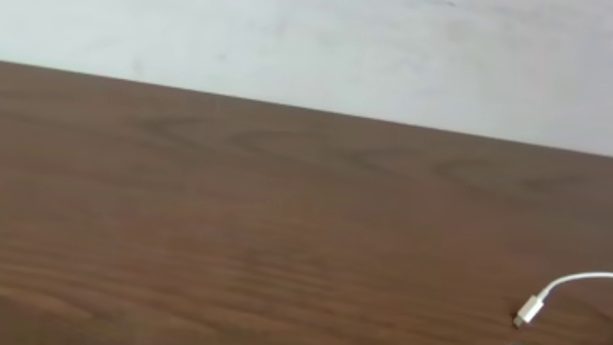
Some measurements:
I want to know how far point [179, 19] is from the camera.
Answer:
54.9 cm
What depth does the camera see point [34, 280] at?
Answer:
30.7 cm
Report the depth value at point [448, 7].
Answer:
58.6 cm
